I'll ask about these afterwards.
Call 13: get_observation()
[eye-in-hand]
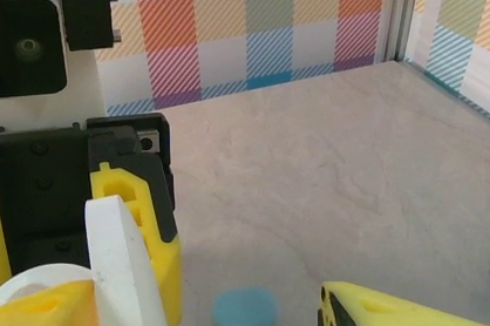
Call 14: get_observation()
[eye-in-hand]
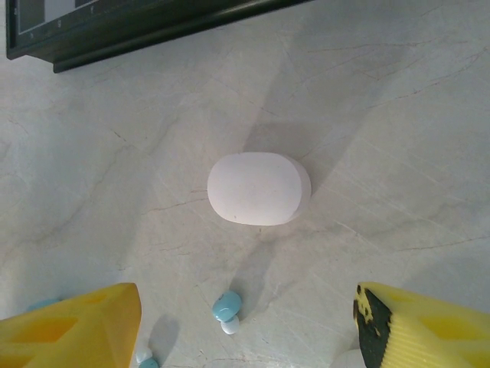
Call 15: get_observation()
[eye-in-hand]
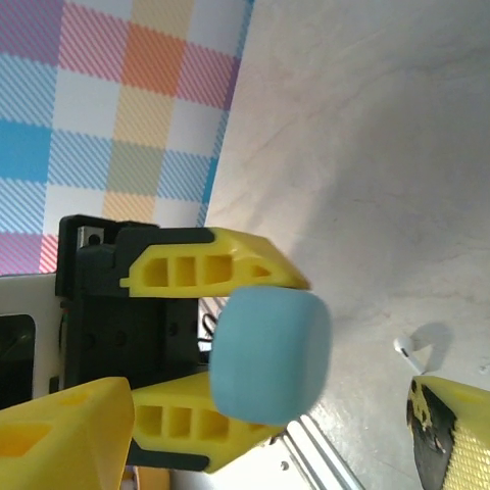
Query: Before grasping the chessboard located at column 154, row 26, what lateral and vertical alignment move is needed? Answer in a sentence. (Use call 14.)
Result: I'd say 64 mm to the left and 80 mm up.
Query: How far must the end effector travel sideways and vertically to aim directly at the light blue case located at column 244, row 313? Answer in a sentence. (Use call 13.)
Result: Translate 34 mm to the right and 256 mm down.
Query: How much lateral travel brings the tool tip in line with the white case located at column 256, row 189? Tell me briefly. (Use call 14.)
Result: About 6 mm to the right.
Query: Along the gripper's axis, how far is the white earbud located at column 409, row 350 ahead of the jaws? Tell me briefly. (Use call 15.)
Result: Approx. 180 mm.
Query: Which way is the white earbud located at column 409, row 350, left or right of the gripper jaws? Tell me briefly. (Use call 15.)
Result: Right, I think.
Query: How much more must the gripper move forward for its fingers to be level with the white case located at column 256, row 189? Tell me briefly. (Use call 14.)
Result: 77 mm along the approach axis.
